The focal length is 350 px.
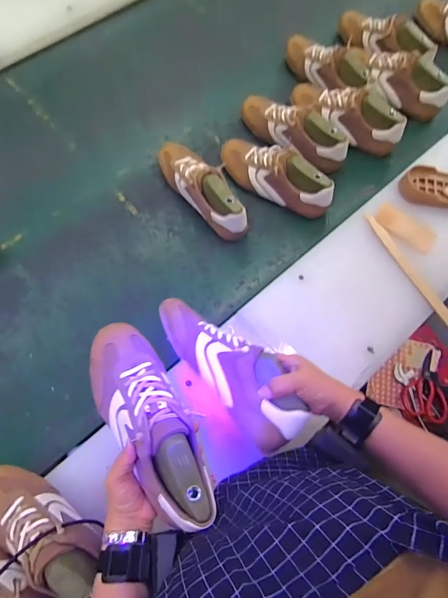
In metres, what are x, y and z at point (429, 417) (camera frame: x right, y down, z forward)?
(0.497, 0.289, 0.812)

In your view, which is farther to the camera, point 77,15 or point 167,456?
point 77,15

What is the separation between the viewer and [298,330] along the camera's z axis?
0.633 metres

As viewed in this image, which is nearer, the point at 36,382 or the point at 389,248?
the point at 36,382

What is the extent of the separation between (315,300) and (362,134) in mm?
460

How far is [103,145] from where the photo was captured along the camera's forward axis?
2.784 feet

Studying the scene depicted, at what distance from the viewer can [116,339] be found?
1.515 feet

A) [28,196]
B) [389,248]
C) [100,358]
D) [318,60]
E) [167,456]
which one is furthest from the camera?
[318,60]

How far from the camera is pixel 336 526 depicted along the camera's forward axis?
0.242m

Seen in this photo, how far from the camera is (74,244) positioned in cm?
75.7

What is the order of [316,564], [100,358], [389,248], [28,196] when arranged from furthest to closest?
[28,196] > [389,248] > [100,358] > [316,564]

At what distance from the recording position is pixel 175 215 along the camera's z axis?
0.790 m

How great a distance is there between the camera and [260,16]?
1042 millimetres

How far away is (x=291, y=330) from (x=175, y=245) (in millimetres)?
310

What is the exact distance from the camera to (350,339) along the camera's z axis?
2.065 ft

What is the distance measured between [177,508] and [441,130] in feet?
3.319

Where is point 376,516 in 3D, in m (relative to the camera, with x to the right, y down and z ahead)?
(0.110, 0.158, 0.239)

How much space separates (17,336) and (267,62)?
1.035m

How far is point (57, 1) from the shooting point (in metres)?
0.954

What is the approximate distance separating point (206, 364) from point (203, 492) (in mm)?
165

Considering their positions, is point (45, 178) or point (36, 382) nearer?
point (36, 382)

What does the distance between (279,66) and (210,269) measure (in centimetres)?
76.1

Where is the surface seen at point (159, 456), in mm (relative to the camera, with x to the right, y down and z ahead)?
(-74, 182, 391)
